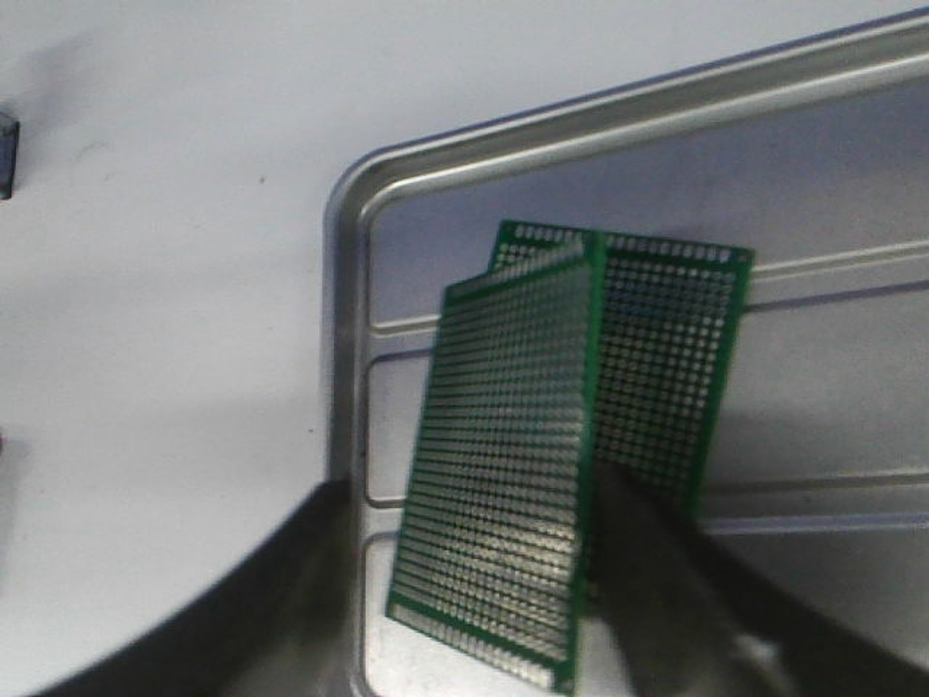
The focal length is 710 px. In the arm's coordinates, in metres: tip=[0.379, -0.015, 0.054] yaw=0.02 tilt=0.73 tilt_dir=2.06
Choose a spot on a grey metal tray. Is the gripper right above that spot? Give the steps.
Grey metal tray: at (788, 153)
Where the gripper would land: (561, 529)
Error right in the picture ≈ 0.057 m
Error up in the picture ≈ 0.081 m
Picture right, in the arm's axes = (cos(yaw), sin(yaw)) = (cos(0.02), sin(0.02)) = (1.000, 0.020)
Picture up, in the arm's axes = (-sin(yaw), cos(yaw)) = (-0.020, 1.000)
Move = error right × picture right + error up × picture up = 0.057 × (1.000, 0.020) + 0.081 × (-0.020, 1.000) = (0.055, 0.082) m
New position = tip + move = (0.379, -0.015) + (0.055, 0.082) = (0.434, 0.067) m
Distance to move = √(0.055² + 0.082²) = 0.099 m
Lined up (within 0.02 m)? 0.099 ≥ 0.02, so no
